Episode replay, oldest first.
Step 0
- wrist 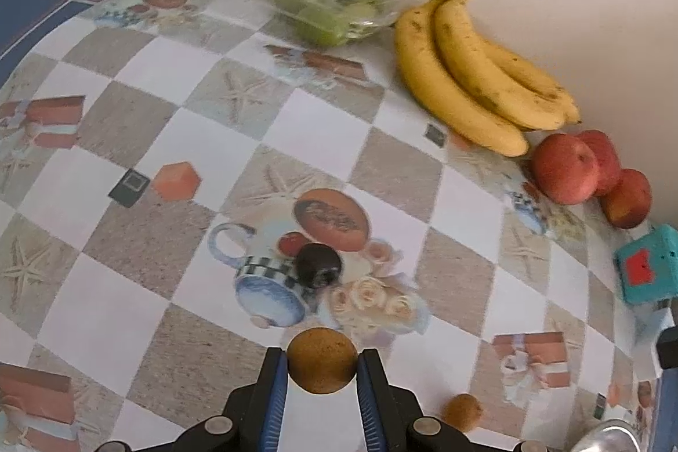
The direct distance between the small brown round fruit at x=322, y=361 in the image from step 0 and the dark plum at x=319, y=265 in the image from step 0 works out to 8.4 centimeters.
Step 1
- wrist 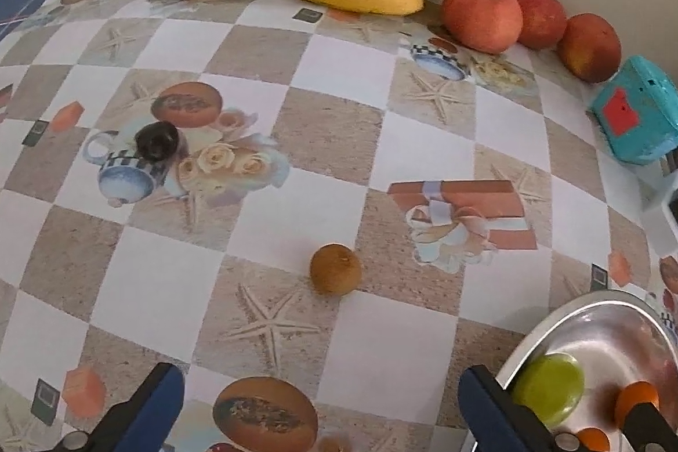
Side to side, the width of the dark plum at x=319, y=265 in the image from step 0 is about 2.8 centimeters.
